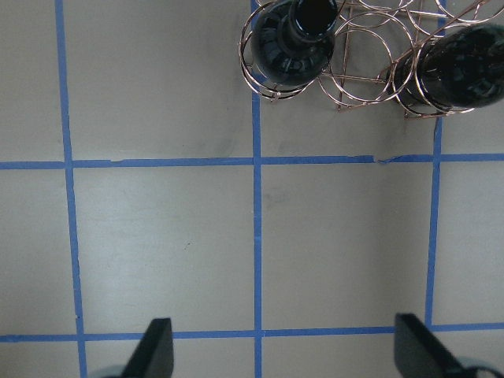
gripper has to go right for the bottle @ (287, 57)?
yes
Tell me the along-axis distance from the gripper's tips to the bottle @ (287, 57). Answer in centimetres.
approx. 15.0 cm
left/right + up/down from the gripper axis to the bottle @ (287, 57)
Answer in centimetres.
right 1.5 cm, up 14.8 cm
